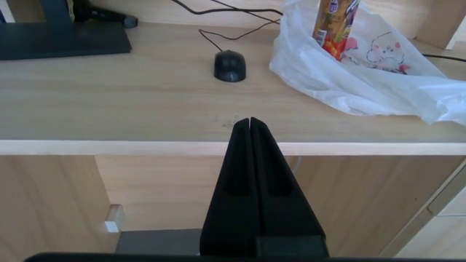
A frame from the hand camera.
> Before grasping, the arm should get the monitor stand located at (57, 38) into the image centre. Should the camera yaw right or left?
Left
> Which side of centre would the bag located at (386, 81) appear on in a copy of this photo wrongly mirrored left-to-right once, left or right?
Left
